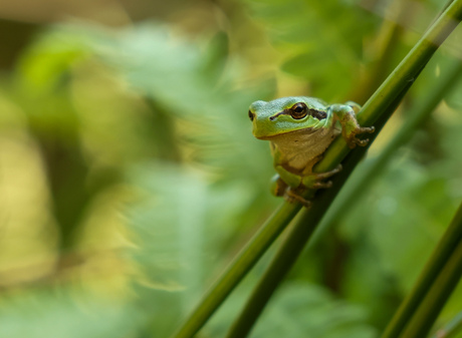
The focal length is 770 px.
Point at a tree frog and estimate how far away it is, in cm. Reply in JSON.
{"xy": [303, 139], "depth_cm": 13.1}
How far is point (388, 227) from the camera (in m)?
0.168
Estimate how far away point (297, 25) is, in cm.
17.4
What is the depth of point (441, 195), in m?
0.163
